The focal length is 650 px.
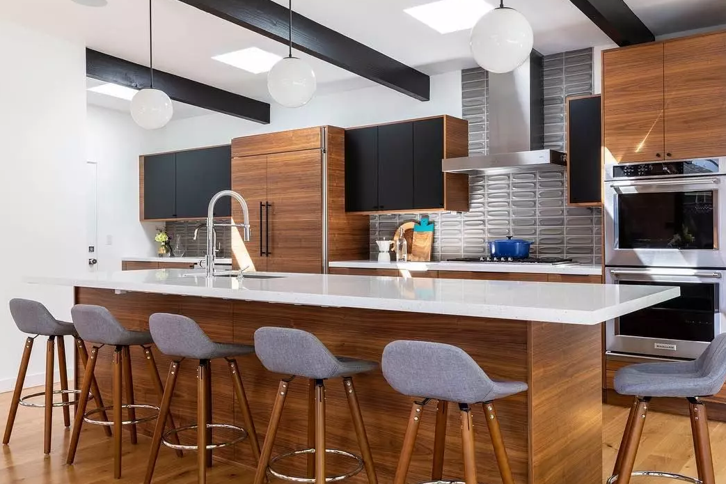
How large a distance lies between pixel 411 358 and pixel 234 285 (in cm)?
119

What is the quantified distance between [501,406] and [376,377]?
56 cm

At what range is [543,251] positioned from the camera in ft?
16.7

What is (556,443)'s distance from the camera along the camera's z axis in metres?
2.34

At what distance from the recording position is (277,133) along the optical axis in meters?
5.92

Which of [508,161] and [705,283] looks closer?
[705,283]

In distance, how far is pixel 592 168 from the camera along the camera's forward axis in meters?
4.51

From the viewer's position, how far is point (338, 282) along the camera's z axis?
2.98 meters

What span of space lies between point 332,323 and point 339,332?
0.17 feet

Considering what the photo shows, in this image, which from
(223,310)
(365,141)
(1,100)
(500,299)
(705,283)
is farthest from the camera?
(365,141)

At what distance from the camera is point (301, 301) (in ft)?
7.83

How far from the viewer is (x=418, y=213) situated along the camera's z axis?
18.4 feet

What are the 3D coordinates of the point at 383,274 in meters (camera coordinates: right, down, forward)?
(0.16, 0.26, 5.24)

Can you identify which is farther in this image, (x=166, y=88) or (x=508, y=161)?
(x=166, y=88)

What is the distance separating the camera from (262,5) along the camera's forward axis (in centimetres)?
407

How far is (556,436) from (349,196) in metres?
3.72

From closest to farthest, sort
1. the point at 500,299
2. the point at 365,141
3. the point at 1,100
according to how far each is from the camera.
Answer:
the point at 500,299, the point at 1,100, the point at 365,141

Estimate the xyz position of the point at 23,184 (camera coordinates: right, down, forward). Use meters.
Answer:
(-2.53, -0.43, 4.82)

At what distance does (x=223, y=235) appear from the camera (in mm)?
7198

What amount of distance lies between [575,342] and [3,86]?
4.39 m

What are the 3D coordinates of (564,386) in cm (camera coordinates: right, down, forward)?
(75, 54, 240)

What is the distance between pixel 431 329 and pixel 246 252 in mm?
3952

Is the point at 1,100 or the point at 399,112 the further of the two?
the point at 399,112
